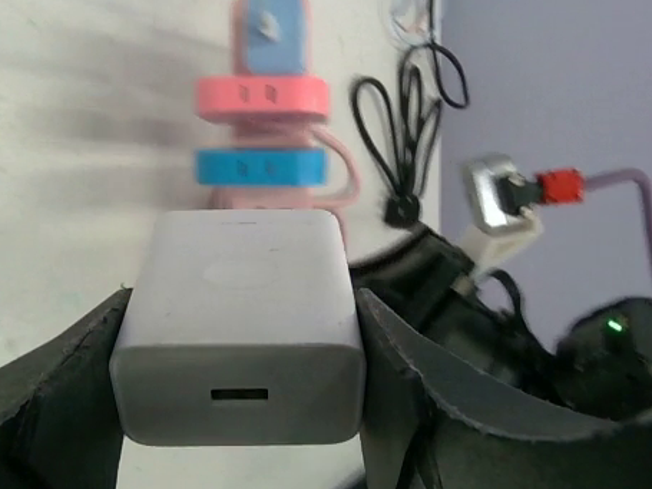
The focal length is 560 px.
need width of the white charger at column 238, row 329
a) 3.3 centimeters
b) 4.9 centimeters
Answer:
b)
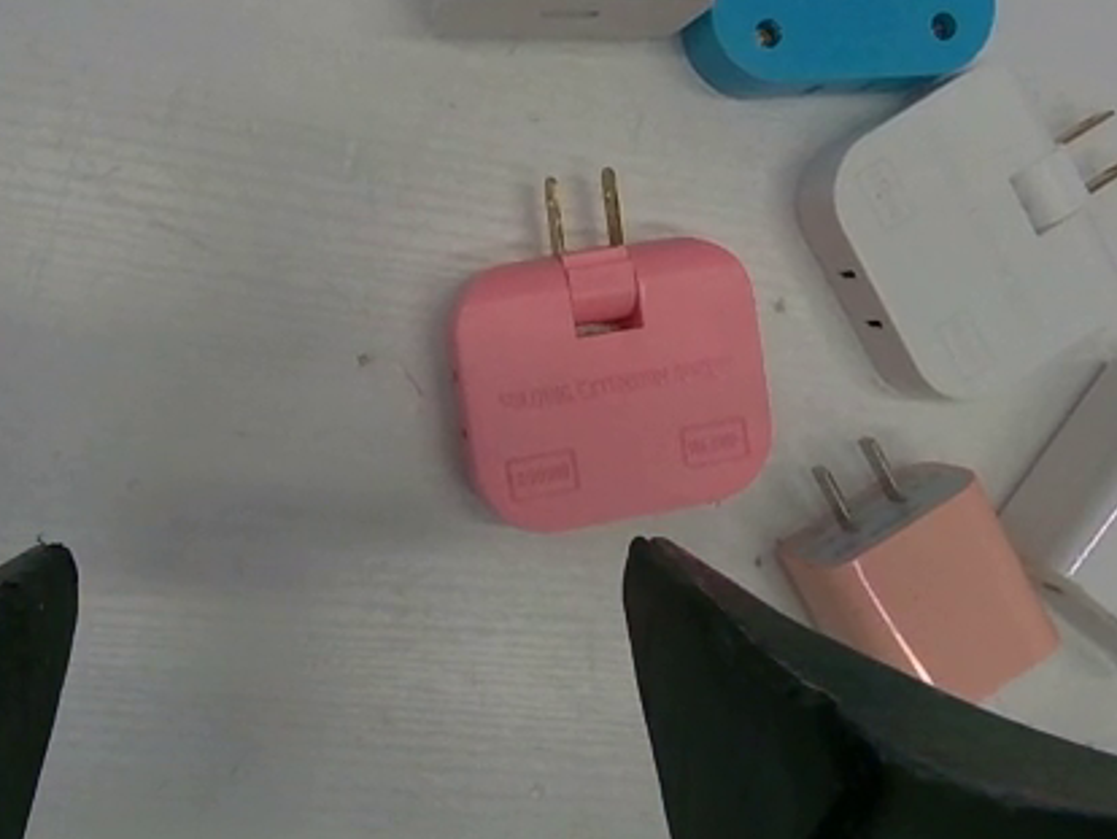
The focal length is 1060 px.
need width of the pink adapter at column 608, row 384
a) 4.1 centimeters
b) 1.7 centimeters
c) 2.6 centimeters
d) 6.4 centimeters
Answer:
d)
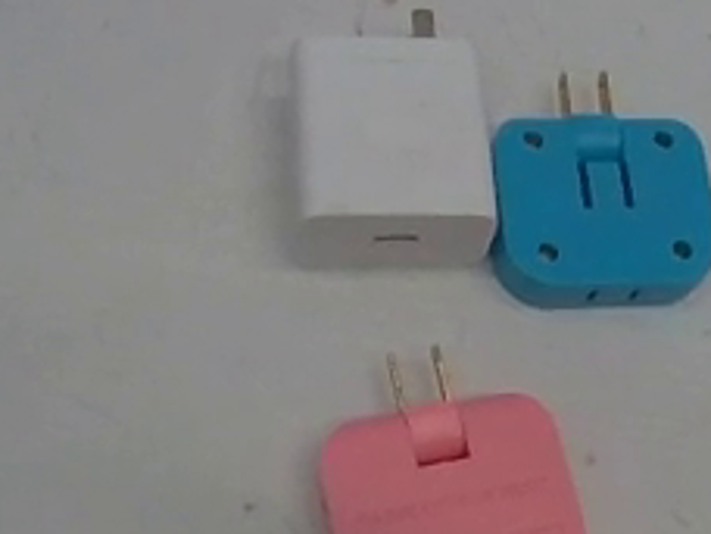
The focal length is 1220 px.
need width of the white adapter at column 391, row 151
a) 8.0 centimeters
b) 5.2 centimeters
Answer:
b)
